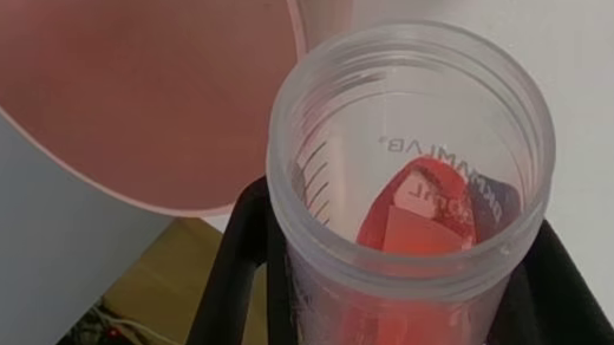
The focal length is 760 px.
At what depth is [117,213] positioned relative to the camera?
694 mm

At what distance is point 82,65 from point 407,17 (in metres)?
0.116

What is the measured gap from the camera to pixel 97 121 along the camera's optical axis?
0.271 meters

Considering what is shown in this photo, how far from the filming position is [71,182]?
1.916ft

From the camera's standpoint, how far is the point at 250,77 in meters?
0.269

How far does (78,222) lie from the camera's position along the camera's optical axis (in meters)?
0.632

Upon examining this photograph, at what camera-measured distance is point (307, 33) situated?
7.07 inches

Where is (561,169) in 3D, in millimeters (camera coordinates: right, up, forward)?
(85, 1, 254)

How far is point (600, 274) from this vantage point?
0.273 meters

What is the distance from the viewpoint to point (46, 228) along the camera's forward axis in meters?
0.585

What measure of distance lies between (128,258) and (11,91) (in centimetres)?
52.7

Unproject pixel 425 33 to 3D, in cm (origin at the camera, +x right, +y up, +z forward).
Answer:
(1.6, 1.9, 10.5)

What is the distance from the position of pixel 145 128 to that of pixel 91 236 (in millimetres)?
429

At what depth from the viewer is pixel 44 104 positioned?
0.268 m

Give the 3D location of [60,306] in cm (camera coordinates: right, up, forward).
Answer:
(-22.3, -12.2, 68.8)
